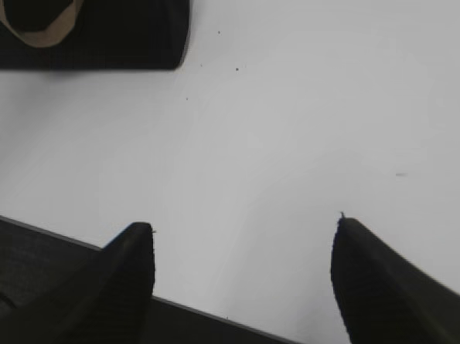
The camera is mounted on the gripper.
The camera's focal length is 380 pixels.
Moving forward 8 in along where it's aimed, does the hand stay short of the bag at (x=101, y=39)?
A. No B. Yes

B

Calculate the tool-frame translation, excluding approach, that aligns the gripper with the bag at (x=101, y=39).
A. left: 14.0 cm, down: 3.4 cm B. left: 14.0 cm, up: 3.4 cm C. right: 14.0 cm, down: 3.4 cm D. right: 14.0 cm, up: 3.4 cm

B

